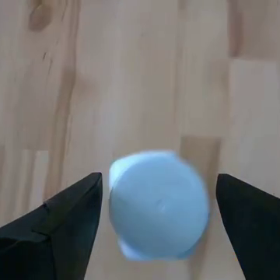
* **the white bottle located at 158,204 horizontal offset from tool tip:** 0.004 m to the left
